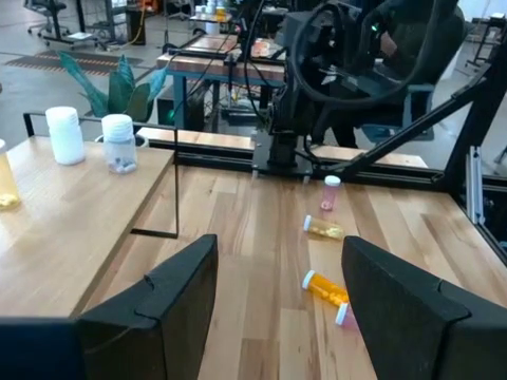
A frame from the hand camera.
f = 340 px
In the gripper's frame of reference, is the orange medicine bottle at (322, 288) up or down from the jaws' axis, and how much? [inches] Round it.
Down 9 in

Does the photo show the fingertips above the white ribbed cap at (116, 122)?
No

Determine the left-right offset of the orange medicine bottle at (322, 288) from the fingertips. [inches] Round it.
Right 3 in

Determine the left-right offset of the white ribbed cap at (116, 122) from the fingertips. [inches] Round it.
Left 6 in

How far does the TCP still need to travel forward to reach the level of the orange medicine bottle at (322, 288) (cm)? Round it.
28 cm

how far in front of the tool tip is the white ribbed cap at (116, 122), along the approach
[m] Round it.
0.28 m

